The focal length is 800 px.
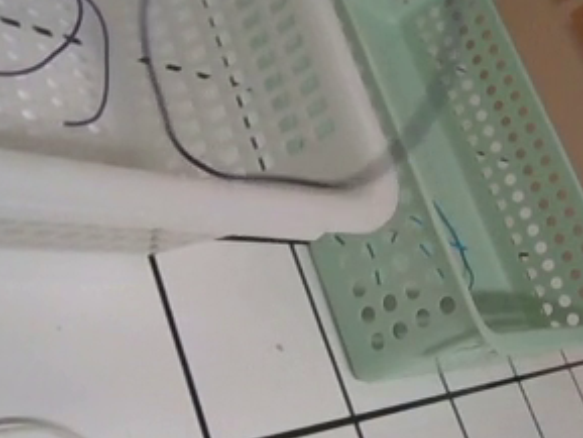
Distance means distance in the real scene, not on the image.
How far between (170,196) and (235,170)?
0.131 m

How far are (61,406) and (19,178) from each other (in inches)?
5.08

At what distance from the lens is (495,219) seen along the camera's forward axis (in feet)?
2.031

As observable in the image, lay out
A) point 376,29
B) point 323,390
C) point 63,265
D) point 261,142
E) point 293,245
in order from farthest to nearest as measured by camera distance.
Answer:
point 376,29 → point 293,245 → point 323,390 → point 261,142 → point 63,265

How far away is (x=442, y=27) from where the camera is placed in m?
0.668

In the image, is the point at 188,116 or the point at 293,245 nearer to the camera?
the point at 188,116

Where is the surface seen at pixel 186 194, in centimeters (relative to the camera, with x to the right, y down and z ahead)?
(-2.8, -0.6, 21.6)

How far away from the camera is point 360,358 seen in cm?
40.8

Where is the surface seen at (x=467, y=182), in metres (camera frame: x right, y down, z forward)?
(0.141, -0.029, 0.636)

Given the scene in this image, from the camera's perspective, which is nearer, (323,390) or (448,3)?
(323,390)

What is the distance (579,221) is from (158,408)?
38.4 cm

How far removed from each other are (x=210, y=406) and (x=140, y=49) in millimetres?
166

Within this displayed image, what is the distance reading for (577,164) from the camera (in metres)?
0.788

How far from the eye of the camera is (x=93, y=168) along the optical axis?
19.6cm

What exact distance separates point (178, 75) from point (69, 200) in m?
0.189

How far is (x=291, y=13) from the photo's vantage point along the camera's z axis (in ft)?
1.115

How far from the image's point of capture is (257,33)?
0.347 metres

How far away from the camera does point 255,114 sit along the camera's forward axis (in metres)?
0.342

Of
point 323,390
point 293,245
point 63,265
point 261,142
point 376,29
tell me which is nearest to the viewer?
point 63,265

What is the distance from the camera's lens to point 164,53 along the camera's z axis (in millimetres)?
370

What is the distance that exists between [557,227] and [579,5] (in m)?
0.319

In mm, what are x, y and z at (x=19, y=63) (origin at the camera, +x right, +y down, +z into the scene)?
(-113, -64, 341)
